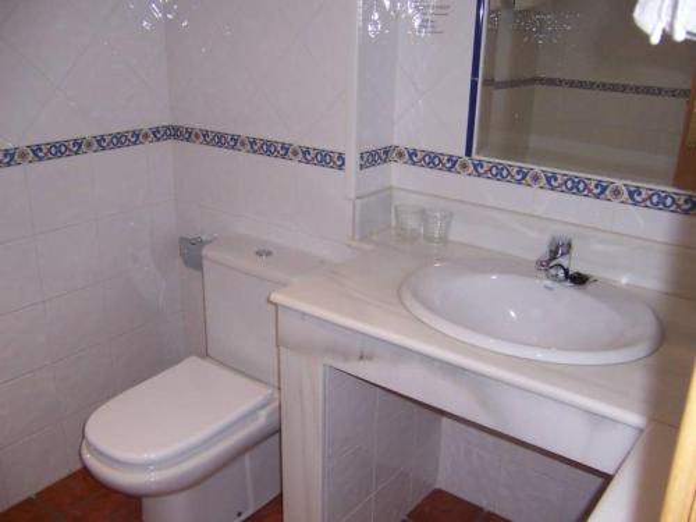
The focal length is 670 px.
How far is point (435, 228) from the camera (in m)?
1.75
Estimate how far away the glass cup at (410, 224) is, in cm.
178.2
